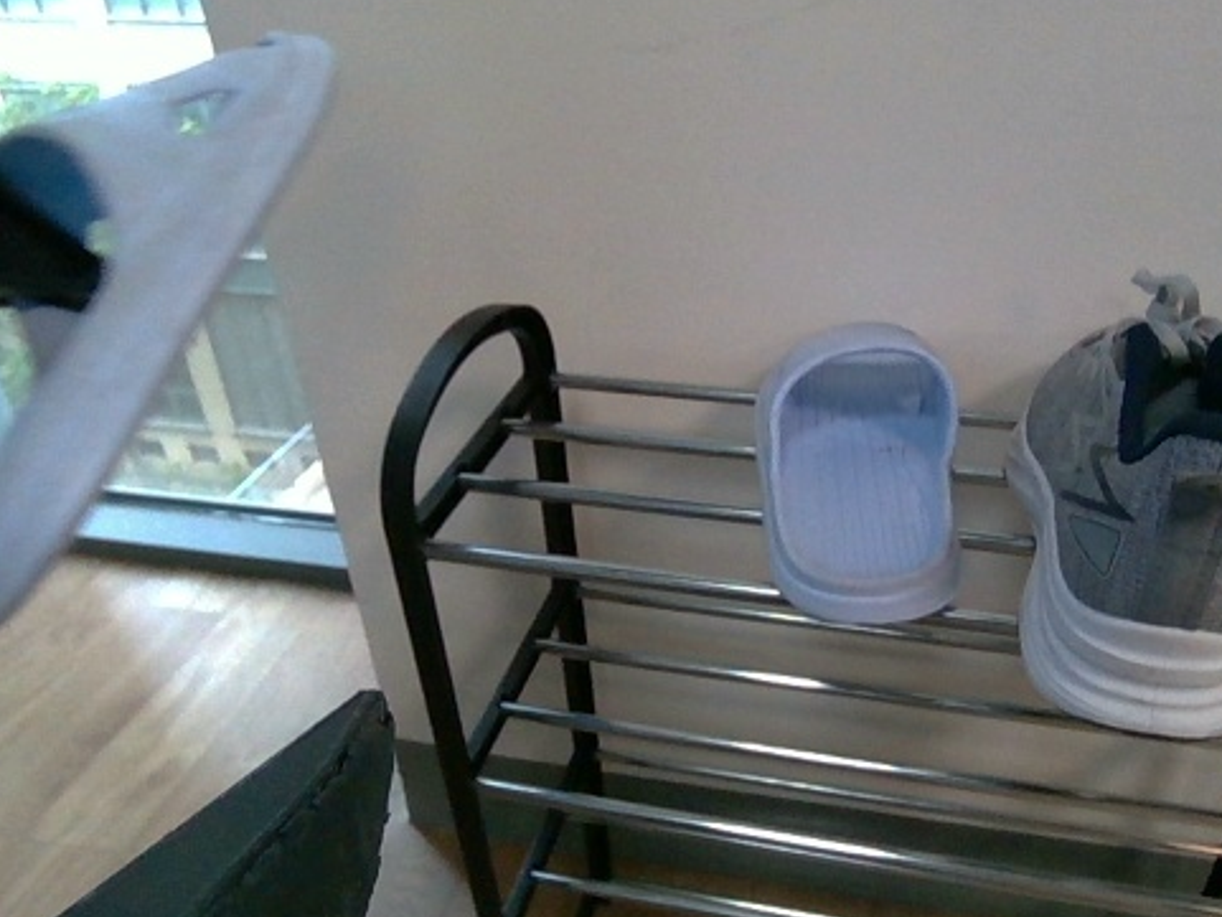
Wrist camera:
The width of the slipper seen at <857, 410> is 3.4in.
Going straight from the slipper seen at <857, 410> to the grey sneaker seen at <1139, 448> covers 7.7in.
In terms of distance to the camera, between the grey sneaker seen at <1139, 448> and the slipper seen at <857, 410> the larger belongs to the slipper.
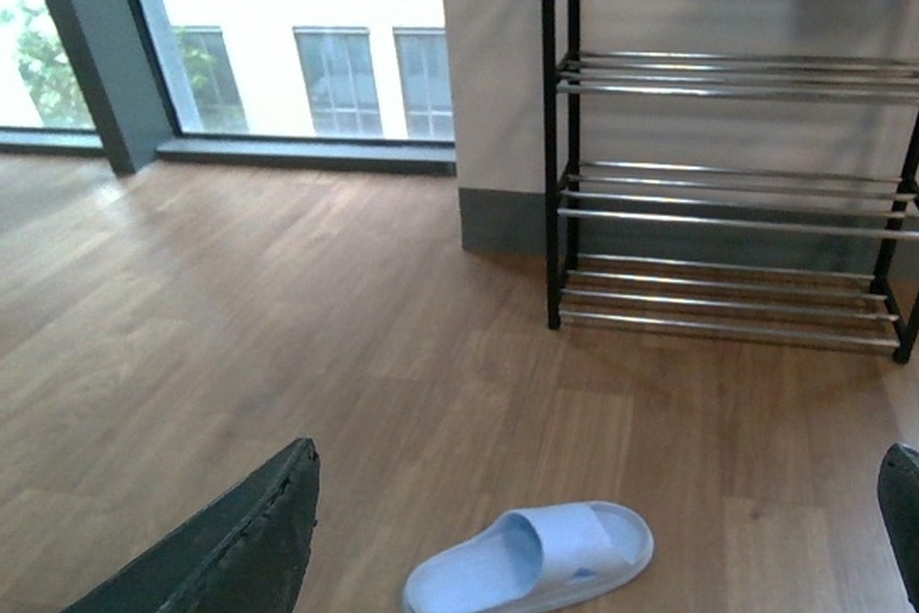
The width of the floor slipper is 3.9in.
Going straight from the rack seen at <828, 309> to the floor slipper seen at <549, 557> covers 25.4in.
In terms of distance to the camera, between the rack and the floor slipper the larger belongs to the rack.
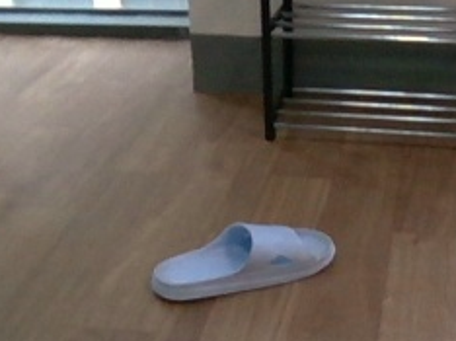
Going straight from the rack seen at <392, 113> to the floor slipper seen at <250, 258> covers 24.1in.
In terms of distance to the camera, between the rack seen at <392, 113> and the floor slipper seen at <250, 258> the larger belongs to the rack.
